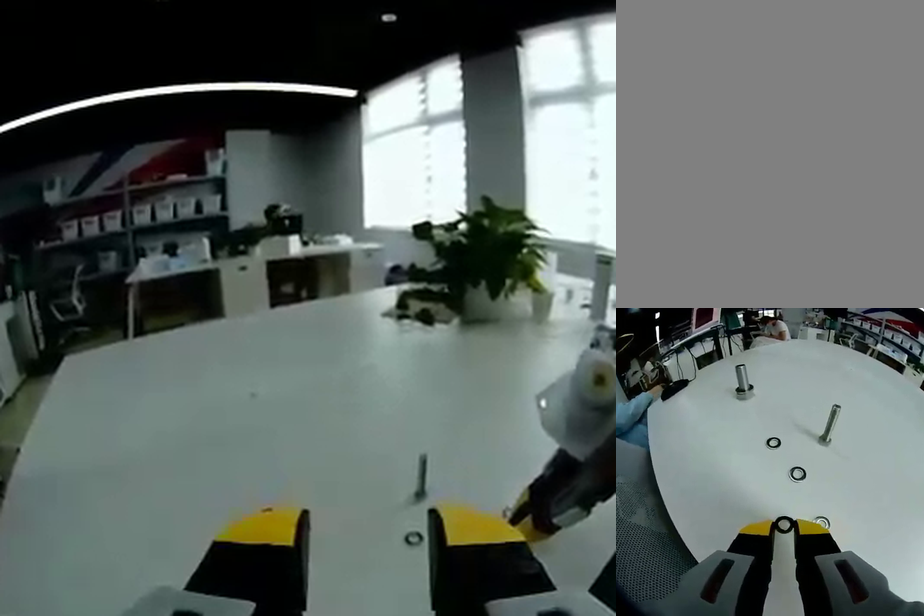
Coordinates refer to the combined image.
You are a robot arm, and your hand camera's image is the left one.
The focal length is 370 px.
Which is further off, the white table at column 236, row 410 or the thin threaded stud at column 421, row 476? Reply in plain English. Of the white table at column 236, row 410 and the thin threaded stud at column 421, row 476, the more remote from the camera is the white table.
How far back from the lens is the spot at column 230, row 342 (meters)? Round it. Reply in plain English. The range from the camera to the spot at column 230, row 342 is 0.97 metres.
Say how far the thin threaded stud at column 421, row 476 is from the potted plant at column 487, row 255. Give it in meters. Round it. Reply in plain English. The estimated distance from the potted plant at column 487, row 255 to the thin threaded stud at column 421, row 476 is 0.75 metres.
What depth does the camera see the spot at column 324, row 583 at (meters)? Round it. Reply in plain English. Seen from the camera, the spot at column 324, row 583 lies at a depth of 0.26 metres.
